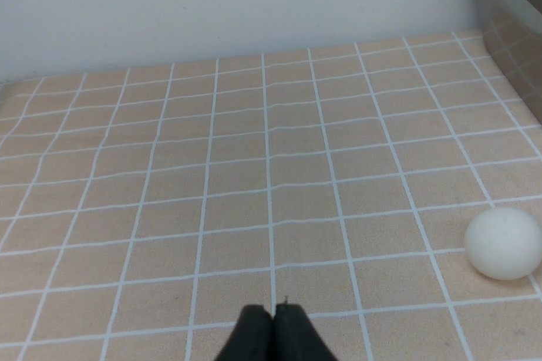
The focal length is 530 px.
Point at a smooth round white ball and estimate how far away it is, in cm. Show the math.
Pixel: (505, 236)
Edges: (505, 206), (505, 279)
Span in pixels = 279 - 206 = 73 px
True span: about 3.8 cm
Distance from the camera = focal length * true span / span in pixels = 530 * 3.8 / 73 = 27.6 cm
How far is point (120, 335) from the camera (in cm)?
29.5
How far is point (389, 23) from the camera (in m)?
0.54
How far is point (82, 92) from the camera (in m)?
0.53
